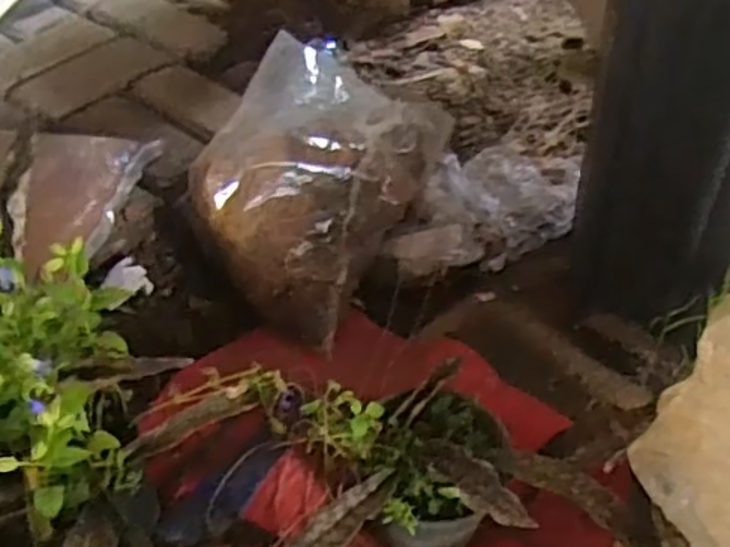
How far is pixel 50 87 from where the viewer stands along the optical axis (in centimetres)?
121.4

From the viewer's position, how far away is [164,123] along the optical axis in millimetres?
1123

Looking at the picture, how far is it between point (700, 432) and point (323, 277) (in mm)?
455

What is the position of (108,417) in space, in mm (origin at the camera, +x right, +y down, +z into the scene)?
(-208, 118, 686)

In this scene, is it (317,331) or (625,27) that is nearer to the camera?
(625,27)

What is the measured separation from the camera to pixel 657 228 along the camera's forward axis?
74.5cm

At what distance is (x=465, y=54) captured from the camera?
130.9cm

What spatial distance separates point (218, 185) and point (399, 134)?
219mm

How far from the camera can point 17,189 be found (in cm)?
73.8

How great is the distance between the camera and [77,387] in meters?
0.600

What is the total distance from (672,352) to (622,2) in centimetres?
29.8

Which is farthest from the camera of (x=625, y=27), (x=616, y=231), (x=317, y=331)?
(x=317, y=331)

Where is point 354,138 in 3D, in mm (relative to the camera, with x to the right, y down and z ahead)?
(-11, -144, 921)

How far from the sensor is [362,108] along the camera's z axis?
2.985ft

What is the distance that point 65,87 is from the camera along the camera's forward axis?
1219mm

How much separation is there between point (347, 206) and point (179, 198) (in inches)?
8.59

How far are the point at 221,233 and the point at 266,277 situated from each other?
0.066 metres

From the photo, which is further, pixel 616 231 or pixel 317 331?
pixel 317 331

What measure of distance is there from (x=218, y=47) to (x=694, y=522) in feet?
3.263

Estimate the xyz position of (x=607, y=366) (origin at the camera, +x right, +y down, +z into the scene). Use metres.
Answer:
(0.257, 0.099, 0.883)

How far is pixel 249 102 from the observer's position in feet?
2.797

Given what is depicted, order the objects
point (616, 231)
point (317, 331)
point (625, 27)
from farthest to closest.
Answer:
point (317, 331) > point (616, 231) > point (625, 27)
